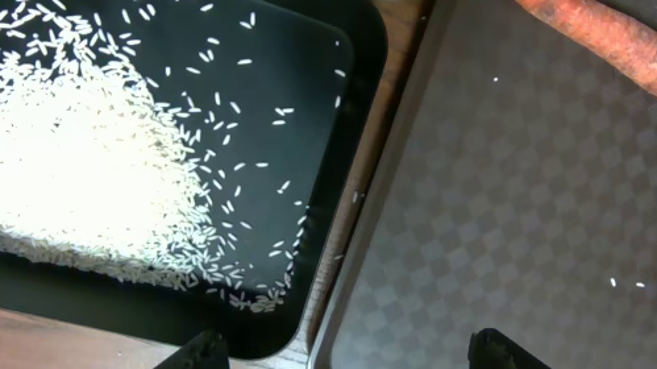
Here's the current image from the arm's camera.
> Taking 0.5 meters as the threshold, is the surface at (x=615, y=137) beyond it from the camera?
No.
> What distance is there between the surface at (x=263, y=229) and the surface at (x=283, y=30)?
0.108 meters.
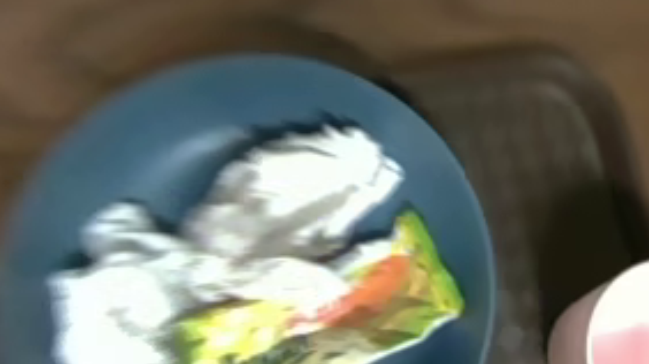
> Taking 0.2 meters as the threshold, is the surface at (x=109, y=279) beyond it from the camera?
Yes.
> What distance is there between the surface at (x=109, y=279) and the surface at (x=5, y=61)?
0.130 meters.
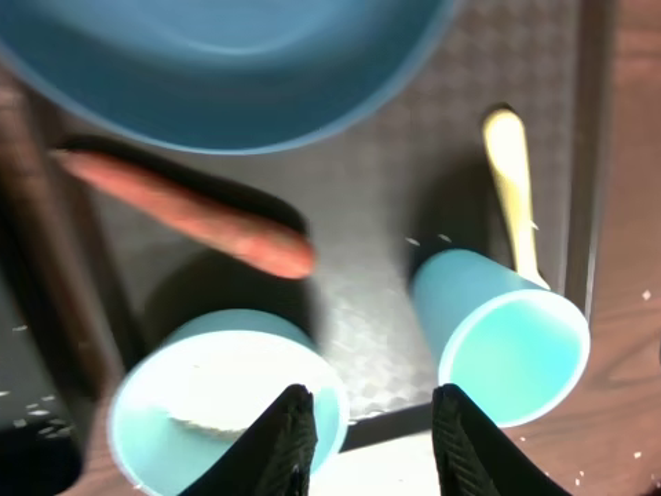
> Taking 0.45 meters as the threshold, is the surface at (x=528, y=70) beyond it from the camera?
No.
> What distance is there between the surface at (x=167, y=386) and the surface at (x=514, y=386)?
0.196 meters.
